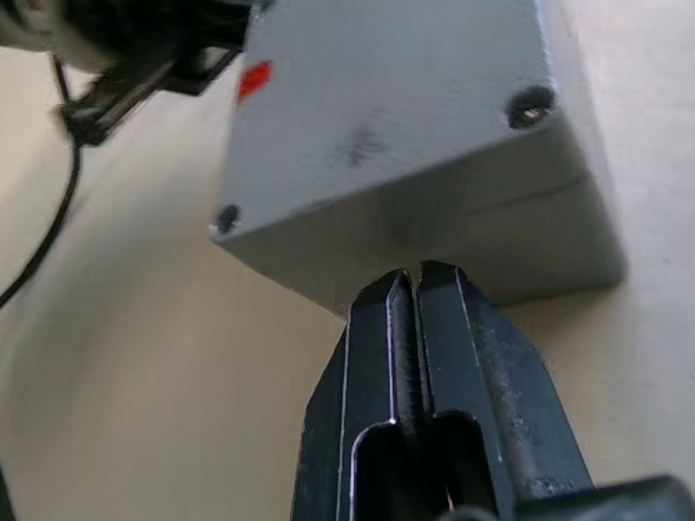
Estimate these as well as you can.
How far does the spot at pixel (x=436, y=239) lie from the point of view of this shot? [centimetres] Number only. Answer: 9.7
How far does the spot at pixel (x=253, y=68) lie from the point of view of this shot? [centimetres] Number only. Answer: 11.9
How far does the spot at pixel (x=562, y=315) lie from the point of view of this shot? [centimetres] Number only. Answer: 11.4
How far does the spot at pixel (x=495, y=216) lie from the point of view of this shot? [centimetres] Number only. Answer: 9.4
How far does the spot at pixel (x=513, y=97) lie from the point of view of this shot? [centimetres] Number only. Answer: 8.2
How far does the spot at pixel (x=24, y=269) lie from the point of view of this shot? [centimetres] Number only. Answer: 25.5
